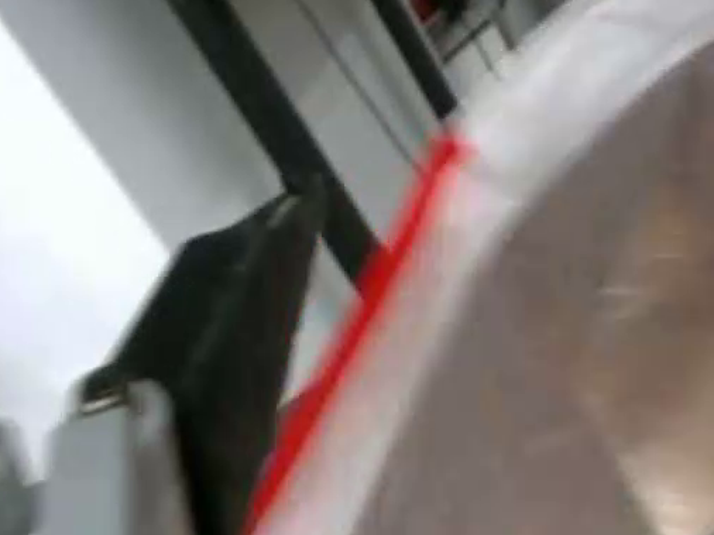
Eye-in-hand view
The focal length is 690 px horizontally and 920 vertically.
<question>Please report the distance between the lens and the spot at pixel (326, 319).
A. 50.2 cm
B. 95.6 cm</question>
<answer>B.</answer>
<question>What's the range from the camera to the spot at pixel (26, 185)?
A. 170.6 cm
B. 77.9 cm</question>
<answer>B.</answer>
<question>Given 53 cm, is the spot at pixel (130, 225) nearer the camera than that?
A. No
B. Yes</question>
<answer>A.</answer>
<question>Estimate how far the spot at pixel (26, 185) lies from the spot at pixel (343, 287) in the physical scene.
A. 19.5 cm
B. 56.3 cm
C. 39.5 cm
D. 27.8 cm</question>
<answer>C.</answer>
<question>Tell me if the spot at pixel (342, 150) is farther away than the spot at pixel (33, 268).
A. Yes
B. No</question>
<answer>A.</answer>
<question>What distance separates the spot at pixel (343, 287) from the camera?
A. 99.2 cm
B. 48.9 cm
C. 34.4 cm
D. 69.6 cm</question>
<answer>A.</answer>
